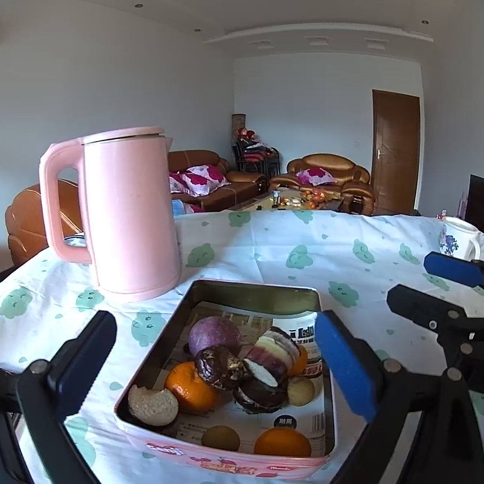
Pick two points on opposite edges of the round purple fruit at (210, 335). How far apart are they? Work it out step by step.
Physical size ≈ 4.7 cm
Edges: (188, 338), (240, 333)
Size in the image = √((240 - 188)² + (338 - 333)²) = 52 px
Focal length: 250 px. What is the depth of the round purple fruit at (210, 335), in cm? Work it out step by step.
Distance from the camera = focal length · physical size / size in the image = 250 · 4.7 / 52 = 22.6 cm
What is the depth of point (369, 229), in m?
0.47
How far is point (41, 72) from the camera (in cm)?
153.9
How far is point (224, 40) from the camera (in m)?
3.20
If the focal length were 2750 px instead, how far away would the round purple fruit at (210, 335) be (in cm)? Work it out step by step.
Distance from the camera = focal length · physical size / size in the image = 2750 · 4.7 / 52 = 248.6 cm
